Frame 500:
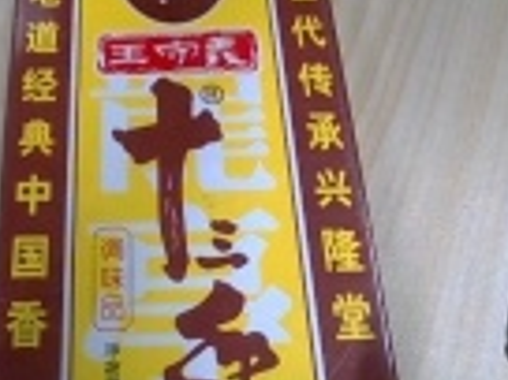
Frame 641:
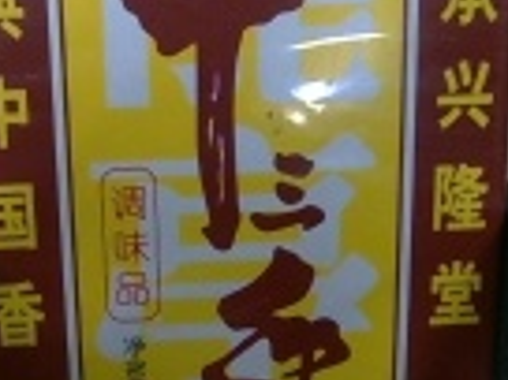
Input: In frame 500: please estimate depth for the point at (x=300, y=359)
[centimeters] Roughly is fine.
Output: 12 centimeters
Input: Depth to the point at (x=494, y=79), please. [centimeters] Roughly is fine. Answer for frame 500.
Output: 18 centimeters
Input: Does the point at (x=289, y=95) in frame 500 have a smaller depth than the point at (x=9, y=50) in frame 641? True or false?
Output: false
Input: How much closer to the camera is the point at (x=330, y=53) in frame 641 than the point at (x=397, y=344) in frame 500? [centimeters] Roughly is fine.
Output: 6 centimeters
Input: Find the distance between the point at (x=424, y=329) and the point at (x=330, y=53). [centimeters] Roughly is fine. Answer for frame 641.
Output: 3 centimeters
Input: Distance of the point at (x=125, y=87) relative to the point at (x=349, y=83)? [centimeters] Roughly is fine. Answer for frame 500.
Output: 6 centimeters
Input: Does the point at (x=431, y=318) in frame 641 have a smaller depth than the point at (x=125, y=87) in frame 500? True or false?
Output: true
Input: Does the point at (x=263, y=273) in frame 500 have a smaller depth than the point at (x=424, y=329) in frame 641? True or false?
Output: false
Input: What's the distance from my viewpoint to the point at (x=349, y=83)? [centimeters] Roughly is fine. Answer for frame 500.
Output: 17 centimeters
